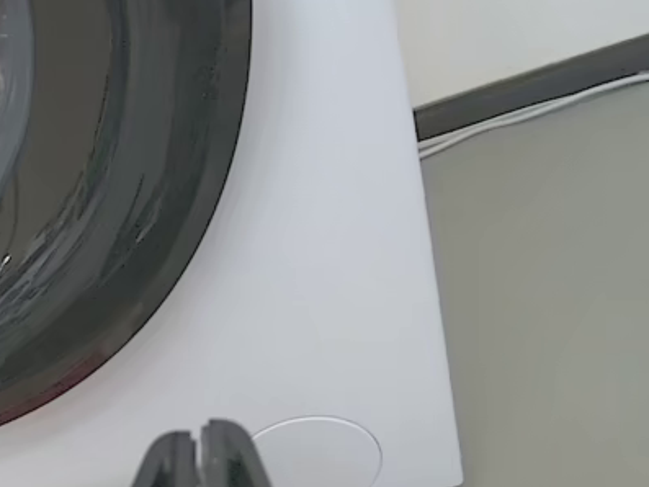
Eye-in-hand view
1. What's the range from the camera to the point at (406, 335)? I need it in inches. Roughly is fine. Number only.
21
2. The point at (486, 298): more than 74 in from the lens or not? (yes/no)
no
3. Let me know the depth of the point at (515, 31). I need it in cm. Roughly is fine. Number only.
102
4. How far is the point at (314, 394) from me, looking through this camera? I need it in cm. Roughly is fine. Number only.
54
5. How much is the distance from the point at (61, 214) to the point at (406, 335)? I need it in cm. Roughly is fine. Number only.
23
